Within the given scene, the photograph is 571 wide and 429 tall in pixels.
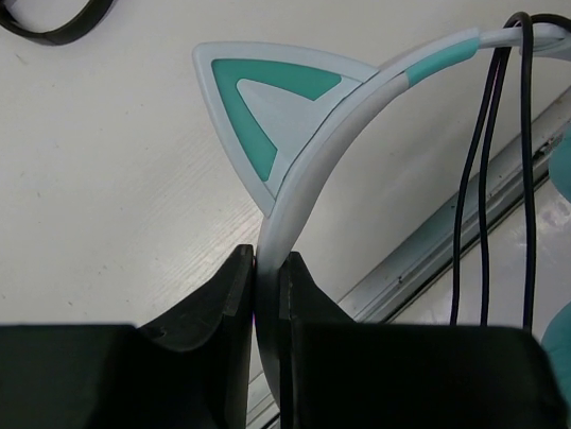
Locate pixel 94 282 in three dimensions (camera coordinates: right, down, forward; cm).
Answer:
(-18.3, 6.6, 39.9)

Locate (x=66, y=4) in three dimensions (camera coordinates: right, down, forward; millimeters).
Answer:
(-210, -201, 393)

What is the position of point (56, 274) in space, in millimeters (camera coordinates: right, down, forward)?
(-222, 58, 403)

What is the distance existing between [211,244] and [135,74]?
0.17 m

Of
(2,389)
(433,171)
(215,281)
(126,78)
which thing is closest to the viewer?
(2,389)

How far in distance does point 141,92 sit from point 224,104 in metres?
0.31

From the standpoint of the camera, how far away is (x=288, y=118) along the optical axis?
0.12 m

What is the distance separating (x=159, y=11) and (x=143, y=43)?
3.3cm

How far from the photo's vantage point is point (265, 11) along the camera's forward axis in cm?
37.2

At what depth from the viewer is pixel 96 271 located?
0.40 m

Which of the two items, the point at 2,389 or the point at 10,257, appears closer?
the point at 2,389

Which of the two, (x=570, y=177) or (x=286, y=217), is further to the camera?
(x=570, y=177)

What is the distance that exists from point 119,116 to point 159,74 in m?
0.06

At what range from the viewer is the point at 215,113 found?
11.8cm

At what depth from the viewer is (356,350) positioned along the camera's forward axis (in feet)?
0.11

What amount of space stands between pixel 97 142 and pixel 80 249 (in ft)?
0.34

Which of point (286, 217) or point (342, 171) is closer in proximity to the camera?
point (286, 217)

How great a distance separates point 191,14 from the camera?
1.247 ft

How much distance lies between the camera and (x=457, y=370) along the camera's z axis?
3.2cm

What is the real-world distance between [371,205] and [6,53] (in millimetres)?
382

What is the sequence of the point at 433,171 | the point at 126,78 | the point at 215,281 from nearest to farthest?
the point at 215,281
the point at 433,171
the point at 126,78

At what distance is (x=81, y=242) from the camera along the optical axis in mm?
399

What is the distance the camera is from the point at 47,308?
1.329 feet
